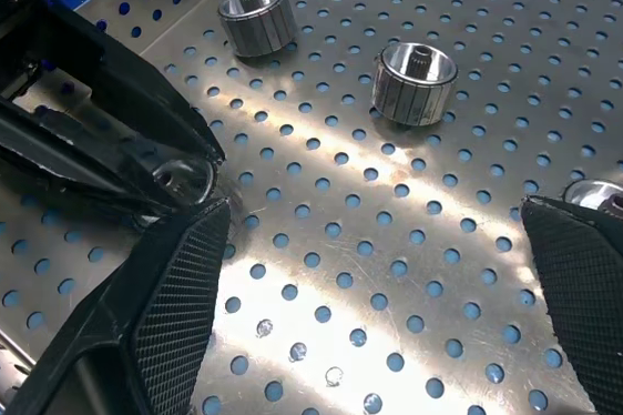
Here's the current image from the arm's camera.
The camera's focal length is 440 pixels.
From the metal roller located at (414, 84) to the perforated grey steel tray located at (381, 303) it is 91 millimeters.
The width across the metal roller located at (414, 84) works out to 34 millimeters.
